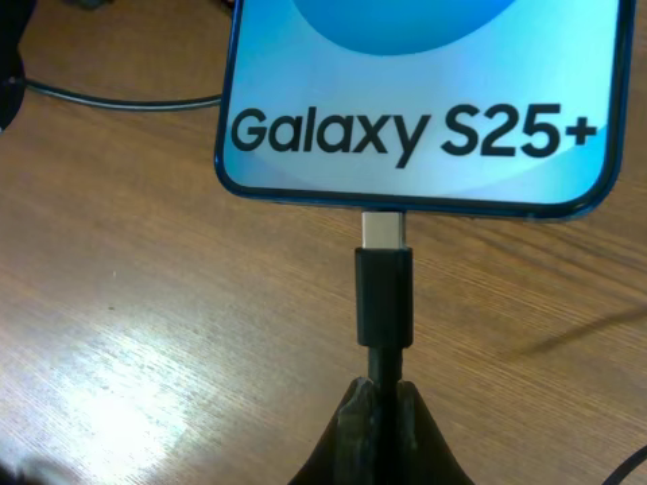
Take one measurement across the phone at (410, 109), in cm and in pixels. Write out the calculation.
True size ≈ 7.8 cm
Endpoints: (221, 109), (626, 109)
Apparent size = 626 − 221 = 405 px
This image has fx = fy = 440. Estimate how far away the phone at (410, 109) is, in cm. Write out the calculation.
Distance = focal length × true size ÷ apparent size = 440 × 7.8 ÷ 405 = 8.5 cm
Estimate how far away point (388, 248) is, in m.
0.089
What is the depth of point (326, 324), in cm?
32.3
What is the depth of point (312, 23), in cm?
8.8
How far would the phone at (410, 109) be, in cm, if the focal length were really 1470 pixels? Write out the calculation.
Distance = focal length × true size ÷ apparent size = 1470 × 7.8 ÷ 405 = 28.3 cm
